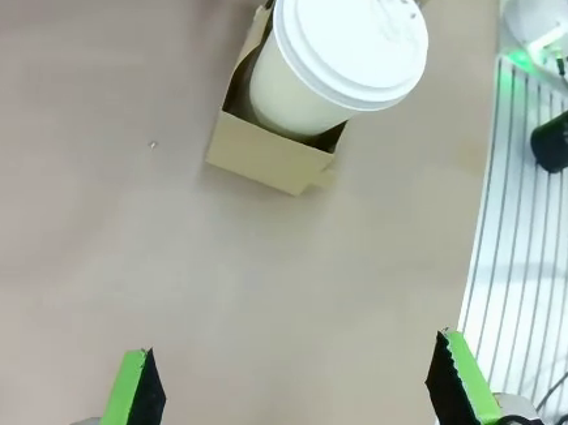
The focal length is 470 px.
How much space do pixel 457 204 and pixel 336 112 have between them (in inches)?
9.10

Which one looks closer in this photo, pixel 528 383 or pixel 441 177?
pixel 441 177

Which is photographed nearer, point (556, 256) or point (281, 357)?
point (281, 357)

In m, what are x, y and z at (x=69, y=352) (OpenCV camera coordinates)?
(-0.161, 0.104, 0.320)

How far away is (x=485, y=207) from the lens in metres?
0.63

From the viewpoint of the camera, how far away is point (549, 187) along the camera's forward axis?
2.230 feet

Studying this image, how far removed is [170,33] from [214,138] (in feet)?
0.47

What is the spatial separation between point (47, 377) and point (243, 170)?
0.23 m

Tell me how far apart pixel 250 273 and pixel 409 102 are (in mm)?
239

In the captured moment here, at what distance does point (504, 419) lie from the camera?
0.09 m

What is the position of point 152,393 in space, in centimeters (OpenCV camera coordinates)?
(-3.8, 5.2, 12.5)

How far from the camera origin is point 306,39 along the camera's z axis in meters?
0.23

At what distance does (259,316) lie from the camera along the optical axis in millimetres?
365

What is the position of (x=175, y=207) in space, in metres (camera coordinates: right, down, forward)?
(-0.086, -0.004, 0.371)

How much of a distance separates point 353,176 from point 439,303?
13.9 cm

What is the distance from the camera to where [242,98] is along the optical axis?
12.87 inches

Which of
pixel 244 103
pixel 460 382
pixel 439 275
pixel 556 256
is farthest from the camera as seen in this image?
pixel 556 256

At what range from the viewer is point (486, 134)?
480 mm

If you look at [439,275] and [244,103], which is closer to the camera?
[244,103]

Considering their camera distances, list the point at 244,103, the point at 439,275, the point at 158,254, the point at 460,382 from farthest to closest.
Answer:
the point at 439,275 → the point at 158,254 → the point at 244,103 → the point at 460,382

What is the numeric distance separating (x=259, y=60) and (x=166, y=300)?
7.46 inches

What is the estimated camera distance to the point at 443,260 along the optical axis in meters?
0.42

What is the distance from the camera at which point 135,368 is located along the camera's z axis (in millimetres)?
121
